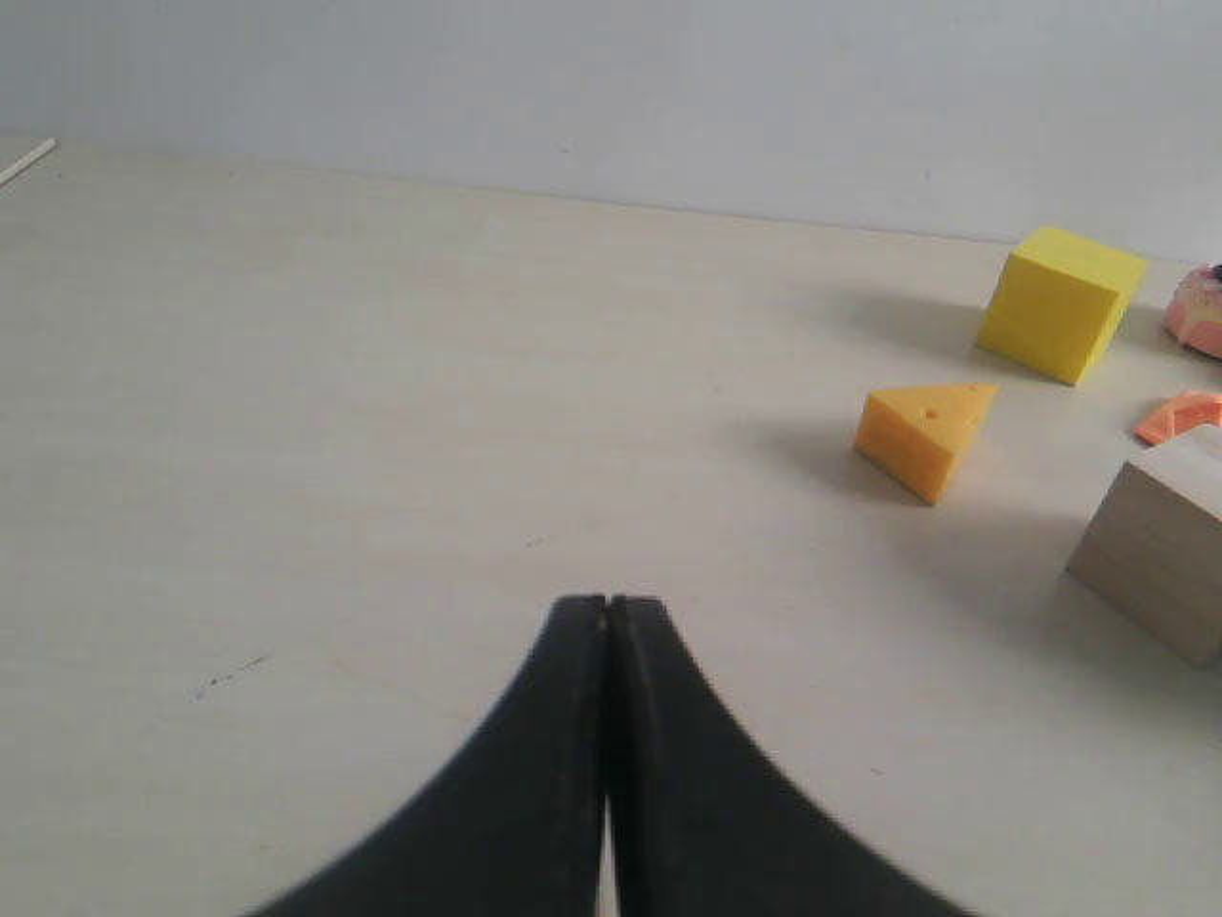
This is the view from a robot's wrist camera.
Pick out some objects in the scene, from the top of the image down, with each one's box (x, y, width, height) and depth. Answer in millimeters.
yellow cube: [976, 227, 170, 157], 517 mm
pink toy: [1167, 264, 55, 93], 573 mm
orange triangular block: [855, 384, 144, 120], 421 mm
orange triangular block: [1134, 390, 88, 55], 496 mm
beige wooden block: [1069, 426, 153, 239], 368 mm

